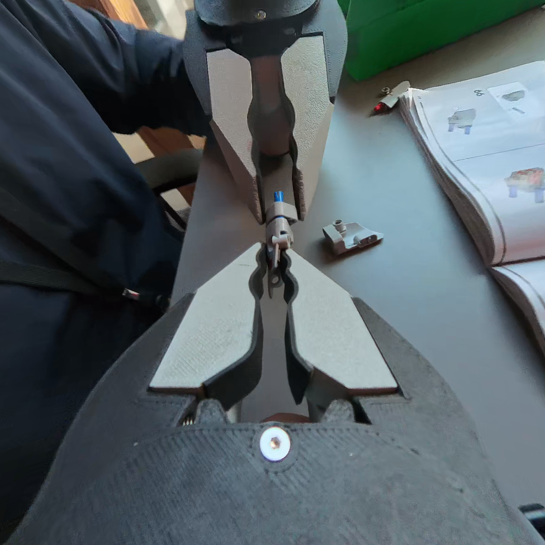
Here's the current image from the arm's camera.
<question>Is pixel (207, 346) more in the foreground than pixel (1, 26)? Return a boolean.</question>
<answer>True</answer>
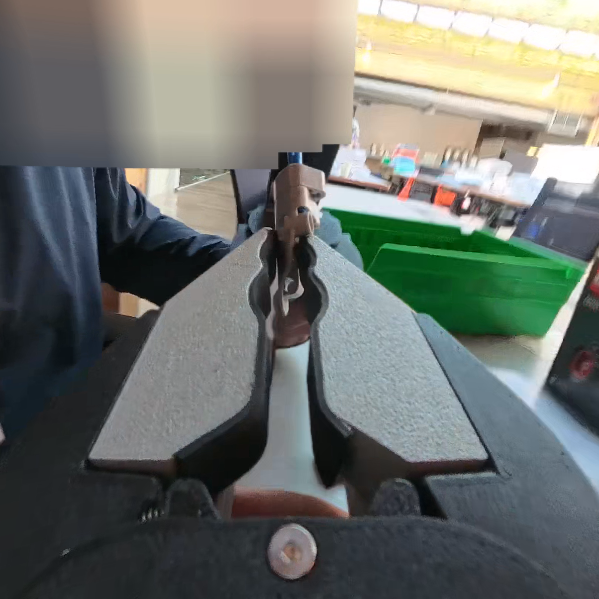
<question>Is pixel (578, 188) more in the foreground than pixel (374, 490)? Return a boolean.</question>
<answer>False</answer>
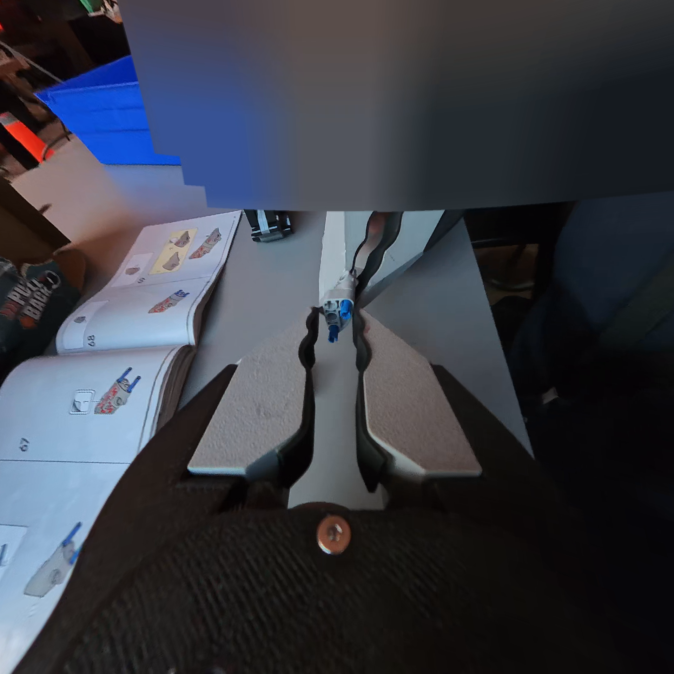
<question>Is pixel (567, 429) more in the foreground than pixel (234, 381)? Return a boolean.</question>
<answer>False</answer>
